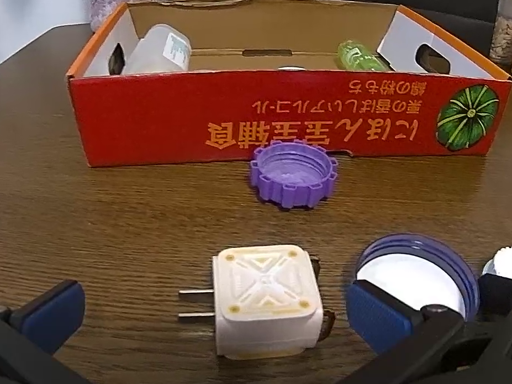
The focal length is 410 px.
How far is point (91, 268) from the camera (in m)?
0.215
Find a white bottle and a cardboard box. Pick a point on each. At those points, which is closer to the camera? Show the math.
White bottle: at (165, 51), depth ~ 30.0 cm
Cardboard box: at (233, 101), depth ~ 26.0 cm
Compare the depths: 26.0 < 30.0
Answer: cardboard box
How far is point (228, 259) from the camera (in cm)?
17.5
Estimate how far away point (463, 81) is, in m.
0.253
